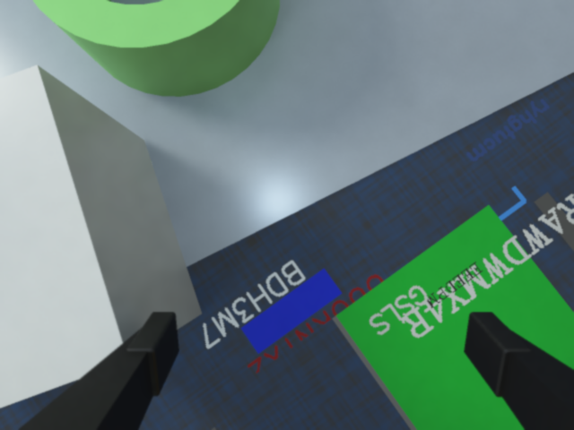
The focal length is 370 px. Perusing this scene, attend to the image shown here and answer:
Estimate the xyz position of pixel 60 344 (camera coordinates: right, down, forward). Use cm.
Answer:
(-6.6, 3.8, 10.7)

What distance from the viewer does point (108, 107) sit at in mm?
198

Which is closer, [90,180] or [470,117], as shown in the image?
[90,180]

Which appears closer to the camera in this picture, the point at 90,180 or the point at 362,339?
the point at 90,180

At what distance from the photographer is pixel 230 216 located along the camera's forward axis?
19.0cm

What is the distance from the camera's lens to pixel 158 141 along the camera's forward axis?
195 mm

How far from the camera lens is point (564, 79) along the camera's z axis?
7.52 inches

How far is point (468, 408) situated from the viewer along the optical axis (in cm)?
17.7

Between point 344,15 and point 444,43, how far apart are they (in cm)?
5.5

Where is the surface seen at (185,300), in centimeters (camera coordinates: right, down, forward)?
(-4.7, 3.9, 16.9)

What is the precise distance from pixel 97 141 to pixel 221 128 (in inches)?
2.74

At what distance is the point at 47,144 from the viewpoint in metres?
0.113

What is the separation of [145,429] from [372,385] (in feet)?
0.376

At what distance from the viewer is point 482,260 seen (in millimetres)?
184

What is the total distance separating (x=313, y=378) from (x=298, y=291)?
0.043m

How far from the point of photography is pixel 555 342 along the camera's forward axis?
0.586 ft

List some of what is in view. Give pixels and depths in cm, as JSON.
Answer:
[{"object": "block", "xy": [76, 237], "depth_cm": 11.0}]
